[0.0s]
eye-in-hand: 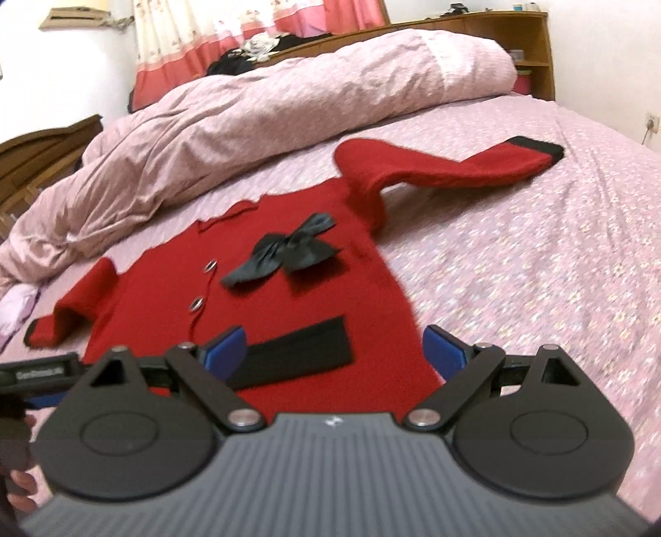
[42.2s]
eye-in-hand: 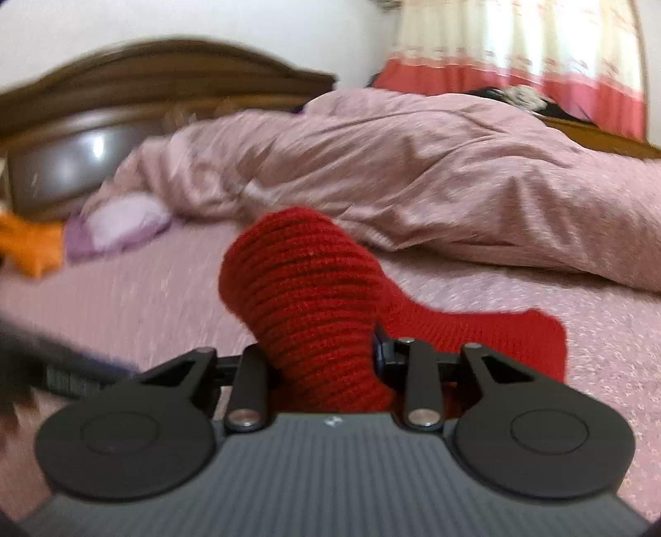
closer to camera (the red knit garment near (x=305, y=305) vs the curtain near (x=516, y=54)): the red knit garment
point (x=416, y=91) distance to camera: 211.6 centimetres
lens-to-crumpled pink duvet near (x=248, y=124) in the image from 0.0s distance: 61.2 centimetres
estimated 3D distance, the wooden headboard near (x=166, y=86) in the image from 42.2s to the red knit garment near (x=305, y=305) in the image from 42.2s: 134.5 centimetres
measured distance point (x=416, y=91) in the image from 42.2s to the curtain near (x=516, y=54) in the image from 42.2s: 95.8 centimetres
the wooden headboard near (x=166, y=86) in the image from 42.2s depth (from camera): 99.7 centimetres
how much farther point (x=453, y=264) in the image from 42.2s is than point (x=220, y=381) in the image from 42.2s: 35.4 centimetres
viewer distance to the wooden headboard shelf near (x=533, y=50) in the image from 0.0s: 139.9 centimetres
